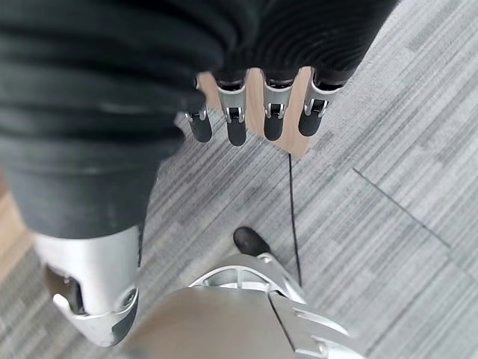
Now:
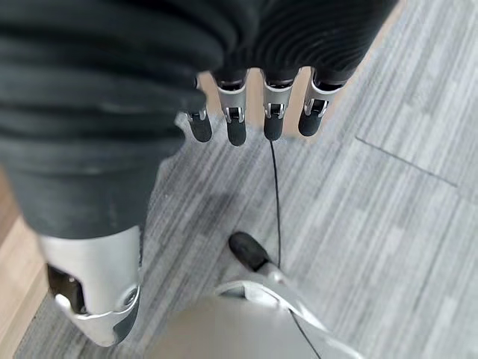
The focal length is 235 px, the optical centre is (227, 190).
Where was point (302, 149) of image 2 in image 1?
[295, 167]
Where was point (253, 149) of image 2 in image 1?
[247, 155]
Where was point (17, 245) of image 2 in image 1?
hidden
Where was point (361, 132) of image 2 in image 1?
[360, 164]
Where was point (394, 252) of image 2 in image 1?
[359, 293]
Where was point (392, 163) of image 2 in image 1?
[384, 204]
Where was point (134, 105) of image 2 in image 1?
on the gripper
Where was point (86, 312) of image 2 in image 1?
on the gripper
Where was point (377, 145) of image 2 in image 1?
[373, 181]
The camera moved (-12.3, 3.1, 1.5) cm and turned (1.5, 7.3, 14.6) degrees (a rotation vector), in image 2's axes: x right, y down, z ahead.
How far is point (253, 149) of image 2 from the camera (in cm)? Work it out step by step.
In image 1: (247, 155)
Lens distortion: small
With the camera's turn undone = (247, 155) rotated by (-1.5, -7.3, -14.6) degrees = (209, 161)
Parallax in x = 209 - 253 = -44 px
Pixels from centre = 209 - 227 = -18 px
Depth = (focal length × move right - pixels from centre × move ahead) / parallax = (235 × (-12.3) - (-18) × 1.5) / (-44) = (-2890.5 - (-27)) / (-44) = -2863.5 / (-44) = 65.1 cm
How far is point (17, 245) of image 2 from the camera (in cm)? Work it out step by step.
In image 1: hidden, so can't triangulate
Estimated depth ≈ 55.4 cm
